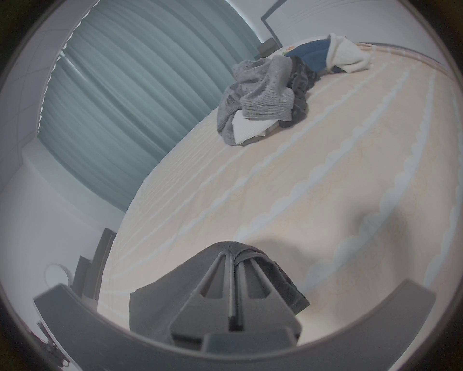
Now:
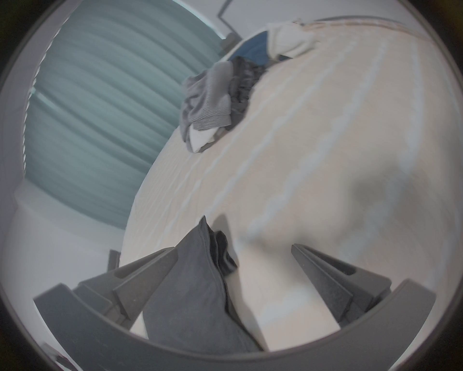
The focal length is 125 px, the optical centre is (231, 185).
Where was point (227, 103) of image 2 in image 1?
[292, 97]
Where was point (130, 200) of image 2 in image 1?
[136, 184]
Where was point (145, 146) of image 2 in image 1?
[163, 133]
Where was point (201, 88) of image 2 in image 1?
[262, 74]
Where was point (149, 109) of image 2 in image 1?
[175, 96]
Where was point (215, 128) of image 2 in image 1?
[274, 121]
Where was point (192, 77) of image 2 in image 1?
[248, 62]
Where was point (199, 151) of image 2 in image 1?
[241, 143]
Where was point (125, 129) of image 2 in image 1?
[147, 111]
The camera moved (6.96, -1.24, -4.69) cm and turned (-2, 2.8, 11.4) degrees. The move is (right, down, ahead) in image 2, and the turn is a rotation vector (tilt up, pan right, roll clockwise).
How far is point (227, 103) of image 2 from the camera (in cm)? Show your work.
Same point in image 1: (292, 97)
Lens distortion: too large to triangulate
Depth by eye ≈ 21.5 cm
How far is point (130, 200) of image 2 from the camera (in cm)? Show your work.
Same point in image 1: (136, 184)
Lens distortion: too large to triangulate
Depth by eye ≈ 164.1 cm
